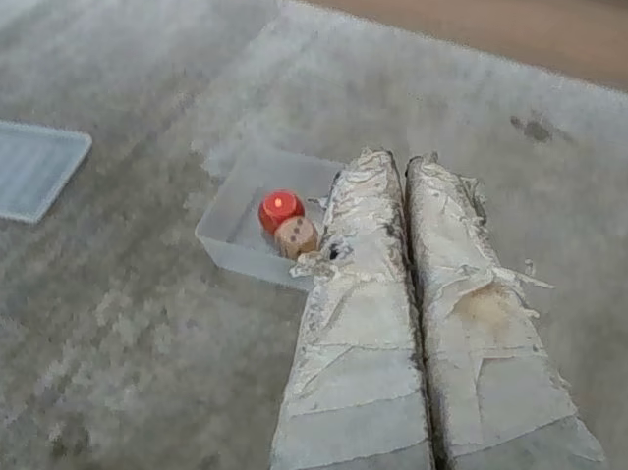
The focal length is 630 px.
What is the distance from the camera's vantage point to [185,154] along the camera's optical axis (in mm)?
1019

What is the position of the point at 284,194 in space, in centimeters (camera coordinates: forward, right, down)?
(88.7, -4.0, -5.6)

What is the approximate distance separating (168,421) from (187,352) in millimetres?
88

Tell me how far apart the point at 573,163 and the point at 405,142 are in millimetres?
259

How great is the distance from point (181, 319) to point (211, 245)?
0.341ft

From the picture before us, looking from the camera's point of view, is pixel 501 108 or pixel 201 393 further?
pixel 501 108

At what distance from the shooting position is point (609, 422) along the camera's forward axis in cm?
70.2

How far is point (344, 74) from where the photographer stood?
1113 mm

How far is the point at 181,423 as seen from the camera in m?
0.754

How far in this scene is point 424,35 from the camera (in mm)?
1166

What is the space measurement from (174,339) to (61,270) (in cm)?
21.1

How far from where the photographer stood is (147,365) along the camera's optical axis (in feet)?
2.634

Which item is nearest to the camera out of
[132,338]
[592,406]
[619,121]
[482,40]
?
[592,406]

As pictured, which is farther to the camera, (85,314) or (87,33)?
(87,33)

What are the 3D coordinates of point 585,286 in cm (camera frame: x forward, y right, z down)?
(81.3, 35.5, 6.7)

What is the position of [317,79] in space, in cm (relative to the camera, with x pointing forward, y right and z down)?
(110.7, 0.8, -27.3)

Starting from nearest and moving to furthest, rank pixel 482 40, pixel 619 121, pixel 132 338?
pixel 132 338, pixel 619 121, pixel 482 40

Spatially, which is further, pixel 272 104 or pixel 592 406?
pixel 272 104

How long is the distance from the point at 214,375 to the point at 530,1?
934mm

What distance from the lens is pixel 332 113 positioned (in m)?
1.050

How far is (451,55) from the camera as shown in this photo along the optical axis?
112.0 centimetres

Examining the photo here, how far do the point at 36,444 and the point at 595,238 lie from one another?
75.3 centimetres

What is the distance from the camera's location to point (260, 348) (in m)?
0.802
